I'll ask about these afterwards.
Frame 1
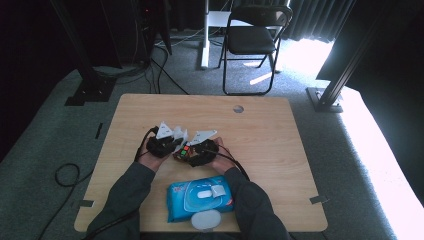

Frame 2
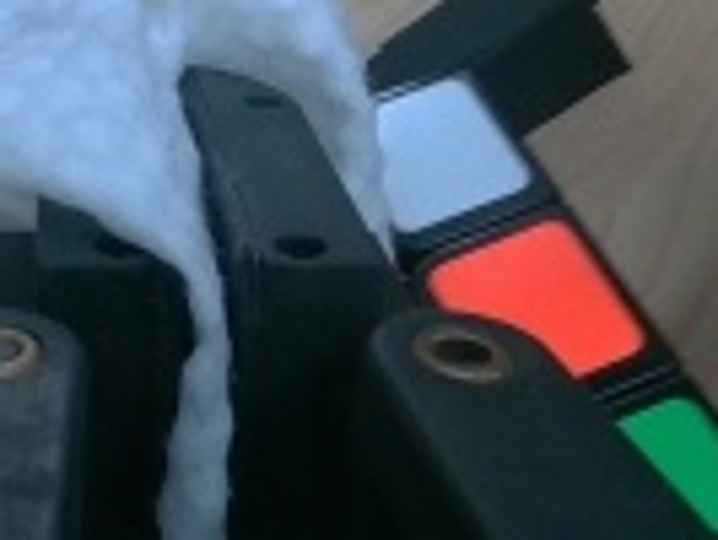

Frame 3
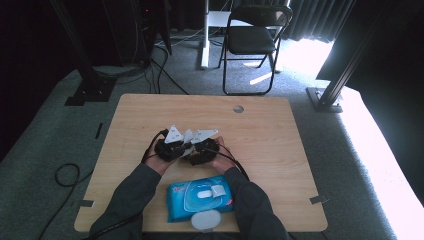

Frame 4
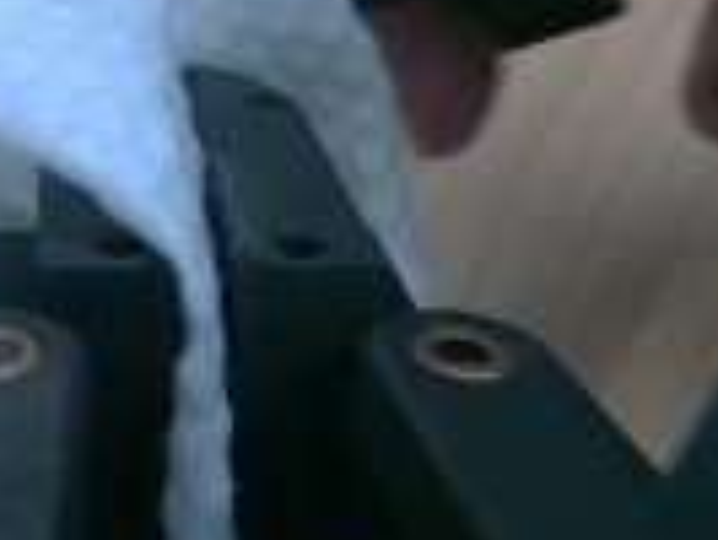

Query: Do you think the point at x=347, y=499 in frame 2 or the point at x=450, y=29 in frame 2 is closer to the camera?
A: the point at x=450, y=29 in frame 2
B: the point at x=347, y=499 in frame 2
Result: B
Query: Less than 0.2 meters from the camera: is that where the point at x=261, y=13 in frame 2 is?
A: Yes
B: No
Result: A
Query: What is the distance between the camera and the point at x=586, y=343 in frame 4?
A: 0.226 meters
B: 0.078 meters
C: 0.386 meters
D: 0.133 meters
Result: A
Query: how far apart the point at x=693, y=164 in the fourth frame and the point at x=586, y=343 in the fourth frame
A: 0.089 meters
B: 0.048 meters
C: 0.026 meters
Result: B
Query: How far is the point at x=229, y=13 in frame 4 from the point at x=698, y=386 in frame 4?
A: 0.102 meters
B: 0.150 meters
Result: B
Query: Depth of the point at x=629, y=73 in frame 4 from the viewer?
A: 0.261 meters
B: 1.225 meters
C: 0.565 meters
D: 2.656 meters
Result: A
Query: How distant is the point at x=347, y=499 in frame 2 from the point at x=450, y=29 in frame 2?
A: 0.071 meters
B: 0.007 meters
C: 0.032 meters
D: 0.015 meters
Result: A
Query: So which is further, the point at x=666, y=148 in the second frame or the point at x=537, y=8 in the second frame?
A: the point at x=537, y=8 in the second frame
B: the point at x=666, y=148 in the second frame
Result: B
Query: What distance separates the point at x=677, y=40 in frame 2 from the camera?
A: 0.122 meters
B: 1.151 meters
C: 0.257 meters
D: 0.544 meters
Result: C
